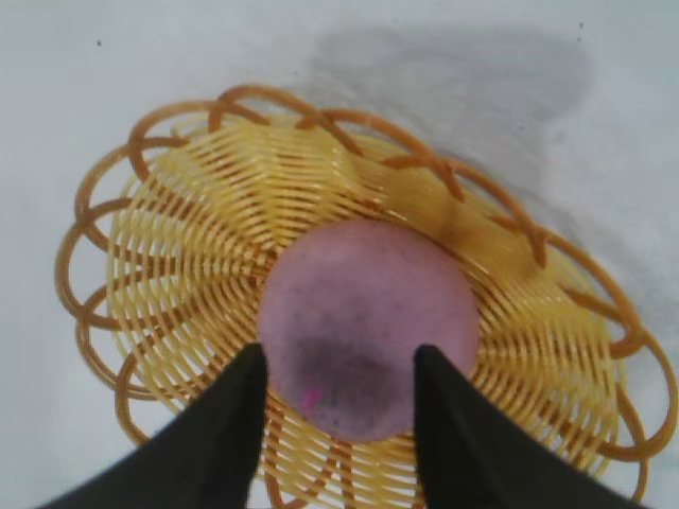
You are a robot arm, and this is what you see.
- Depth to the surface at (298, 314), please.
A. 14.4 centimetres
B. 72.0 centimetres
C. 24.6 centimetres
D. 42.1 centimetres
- A
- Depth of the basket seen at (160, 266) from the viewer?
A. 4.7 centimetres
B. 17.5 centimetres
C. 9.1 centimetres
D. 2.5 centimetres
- B
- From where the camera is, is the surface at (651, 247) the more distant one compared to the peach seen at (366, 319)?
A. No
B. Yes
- B
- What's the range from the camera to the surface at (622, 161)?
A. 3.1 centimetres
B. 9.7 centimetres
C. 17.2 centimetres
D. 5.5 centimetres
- C
